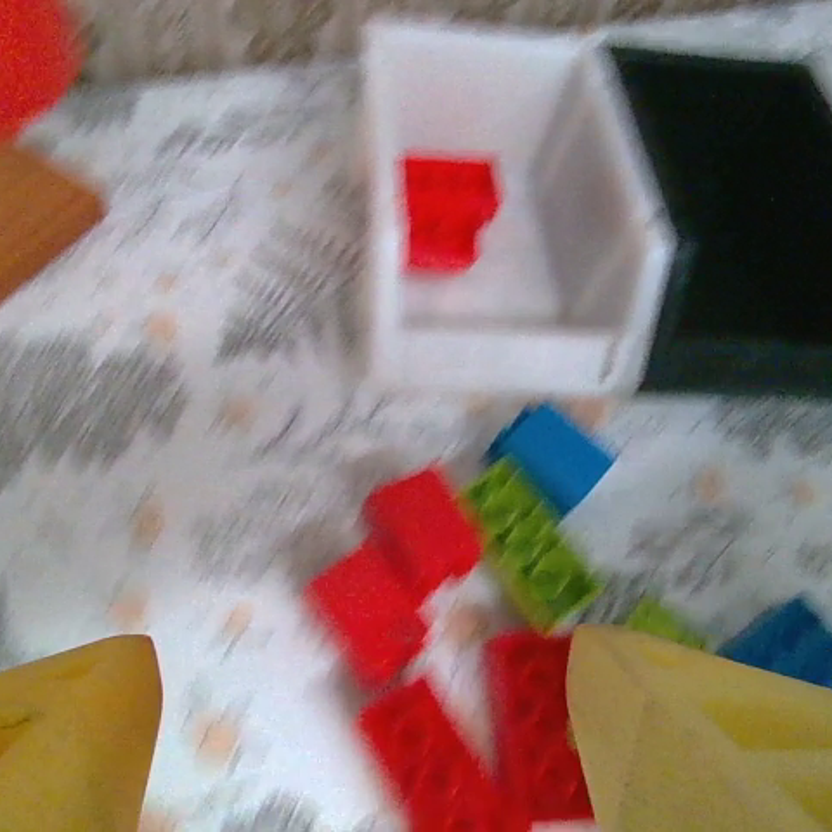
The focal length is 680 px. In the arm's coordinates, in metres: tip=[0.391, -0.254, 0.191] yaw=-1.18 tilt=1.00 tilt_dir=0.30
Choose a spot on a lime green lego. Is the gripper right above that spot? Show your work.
Lime green lego: pixel (546, 579)
Spot straight below the gripper: (297, 761)
Error right in the picture ≈ 0.095 m
Error up in the picture ≈ 0.063 m
Picture right, in the arm's axes = (cos(yaw), sin(yaw)) = (cos(-1.18), sin(-1.18)) = (0.381, -0.925)
Picture up, in the arm's axes = (-sin(yaw), cos(yaw)) = (0.925, 0.381)
Move = error right · picture right + error up · picture up = 0.095 · (0.381, -0.925) + 0.063 · (0.925, 0.381) = (0.094, -0.064) m
New position = tip + move = (0.391, -0.254) + (0.094, -0.064) = (0.485, -0.318) m
Length of the move = √(0.094² + (-0.064)²) = 0.114 m
Lined up (within 0.02 m)? 0.114 ≥ 0.02, so no
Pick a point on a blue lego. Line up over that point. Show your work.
Blue lego: pixel (543, 442)
Spot straight below the gripper: (297, 761)
Error right in the picture ≈ 0.095 m
Error up in the picture ≈ 0.115 m
Picture right, in the arm's axes = (cos(yaw), sin(yaw)) = (cos(-1.18), sin(-1.18)) = (0.381, -0.925)
Picture up, in the arm's axes = (-sin(yaw), cos(yaw)) = (0.925, 0.381)
Move = error right · picture right + error up · picture up = 0.095 · (0.381, -0.925) + 0.115 · (0.925, 0.381) = (0.143, -0.044) m
New position = tip + move = (0.391, -0.254) + (0.143, -0.044) = (0.534, -0.298) m
Length of the move = √(0.143² + (-0.044)²) = 0.150 m
Lined up before the move (within 0.02 m)? 0.150 ≥ 0.02, so no
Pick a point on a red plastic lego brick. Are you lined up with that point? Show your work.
Red plastic lego brick: pixel (357, 597)
Spot straight below the gripper: (297, 761)
Error right in the picture ≈ 0.017 m
Error up in the picture ≈ 0.050 m
Picture right, in the arm's axes = (cos(yaw), sin(yaw)) = (cos(-1.18), sin(-1.18)) = (0.381, -0.925)
Picture up, in the arm's axes = (-sin(yaw), cos(yaw)) = (0.925, 0.381)
Move = error right · picture right + error up · picture up = 0.017 · (0.381, -0.925) + 0.050 · (0.925, 0.381) = (0.053, 0.003) m
New position = tip + move = (0.391, -0.254) + (0.053, 0.003) = (0.444, -0.251) m
Length of the move = √(0.053² + 0.003²) = 0.053 m
Lined up (within 0.02 m)? 0.053 ≥ 0.02, so no
